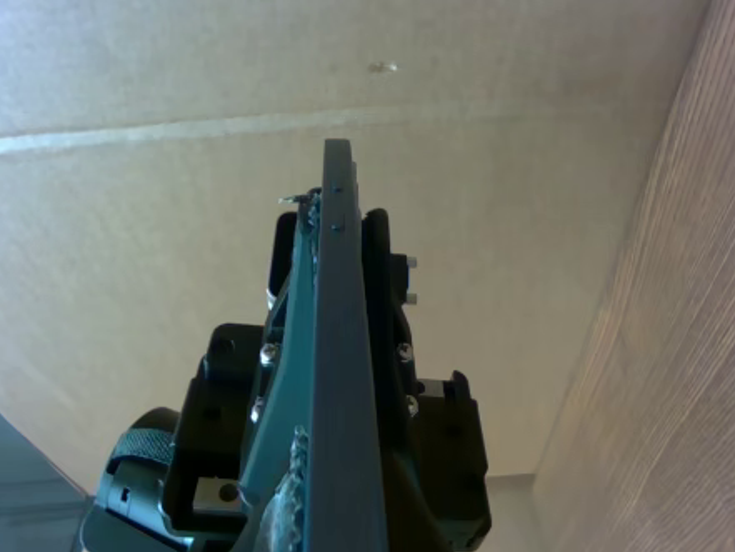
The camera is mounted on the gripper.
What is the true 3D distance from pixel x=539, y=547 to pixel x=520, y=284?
56.4cm

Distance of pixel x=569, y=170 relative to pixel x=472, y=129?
10.1cm

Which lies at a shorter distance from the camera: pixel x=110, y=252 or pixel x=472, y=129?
pixel x=472, y=129

